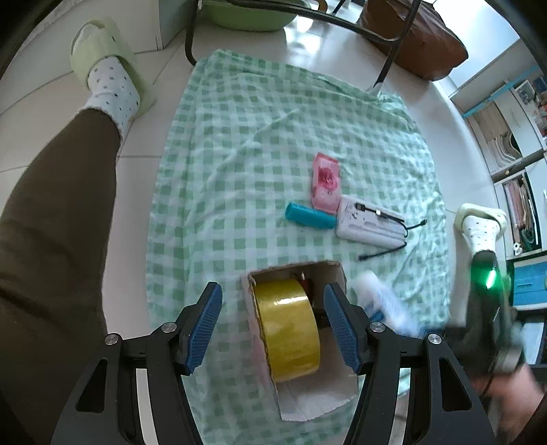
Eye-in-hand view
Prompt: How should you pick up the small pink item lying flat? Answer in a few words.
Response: Pinch its edges gently.

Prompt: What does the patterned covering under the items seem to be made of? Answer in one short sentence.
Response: It seems to be made of fabric.

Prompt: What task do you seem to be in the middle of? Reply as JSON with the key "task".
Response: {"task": "sorting small items between the table and an open box"}

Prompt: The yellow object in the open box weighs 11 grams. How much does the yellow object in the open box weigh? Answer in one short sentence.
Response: It weighs 11 grams.

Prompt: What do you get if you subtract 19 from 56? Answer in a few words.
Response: Thirty-seven.

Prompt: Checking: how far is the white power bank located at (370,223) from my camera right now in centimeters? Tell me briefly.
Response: Maybe 30.6 cm.

